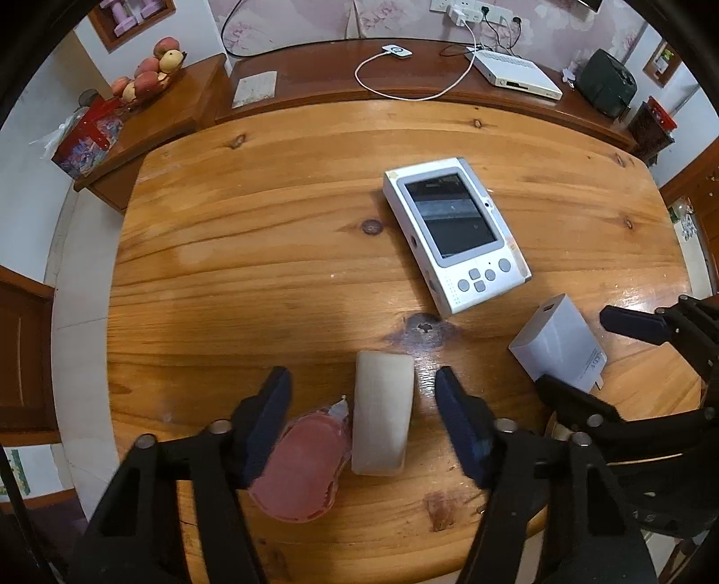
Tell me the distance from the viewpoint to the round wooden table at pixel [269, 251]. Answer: Around 158 mm.
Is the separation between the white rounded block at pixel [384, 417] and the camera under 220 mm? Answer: Yes.
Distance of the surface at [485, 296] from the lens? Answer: Around 128 mm.
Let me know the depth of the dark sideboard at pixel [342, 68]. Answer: Around 601 mm.
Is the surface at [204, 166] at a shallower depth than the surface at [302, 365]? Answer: No.
